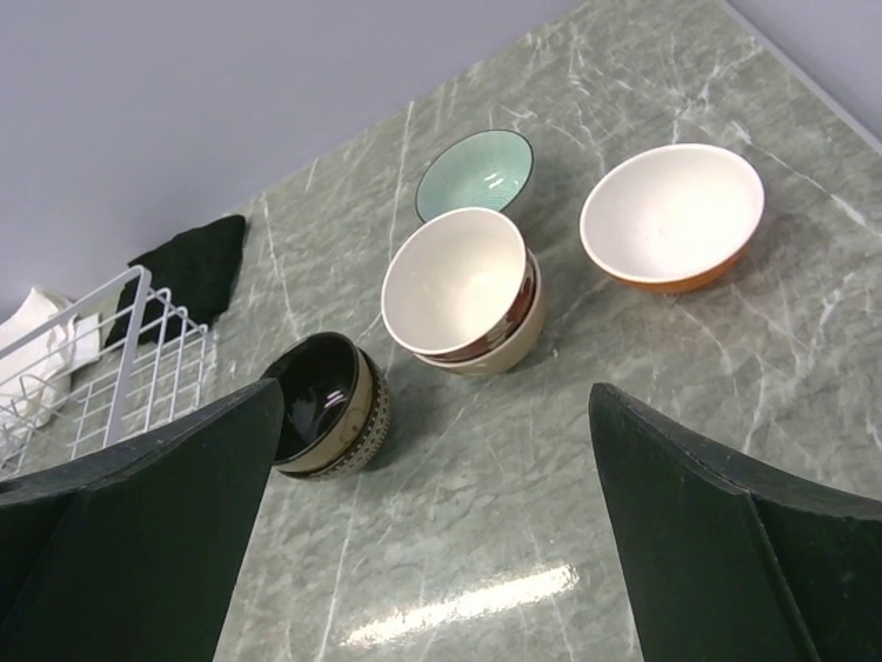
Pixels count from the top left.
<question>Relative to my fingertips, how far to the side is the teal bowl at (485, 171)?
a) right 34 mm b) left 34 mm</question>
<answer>a) right 34 mm</answer>
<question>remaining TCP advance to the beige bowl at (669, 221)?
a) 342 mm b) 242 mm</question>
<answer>b) 242 mm</answer>
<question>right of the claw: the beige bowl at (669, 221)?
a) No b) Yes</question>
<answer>b) Yes</answer>
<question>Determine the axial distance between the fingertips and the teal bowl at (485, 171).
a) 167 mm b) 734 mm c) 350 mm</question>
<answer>c) 350 mm</answer>
